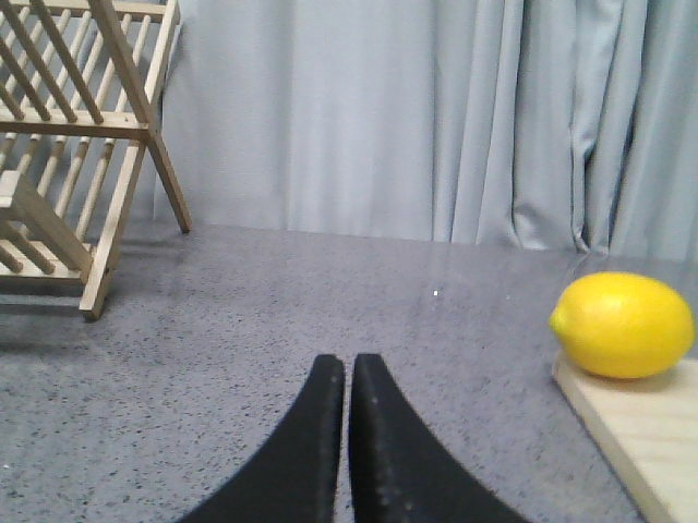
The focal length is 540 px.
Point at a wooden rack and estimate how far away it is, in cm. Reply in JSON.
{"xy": [91, 114], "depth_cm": 47.4}
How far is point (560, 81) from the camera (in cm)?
65.1
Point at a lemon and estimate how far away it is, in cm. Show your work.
Pixel: (622, 324)
Edges: (622, 272), (622, 377)
Size in pixels = 377 − 272 = 105 px
Actual size ≈ 6.5 cm
Distance from the camera = focal length × actual size ÷ size in pixels = 540 × 6.5 ÷ 105 = 33.4 cm
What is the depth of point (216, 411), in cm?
31.6
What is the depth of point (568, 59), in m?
0.64
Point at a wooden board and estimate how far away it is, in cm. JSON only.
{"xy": [640, 420], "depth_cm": 30.6}
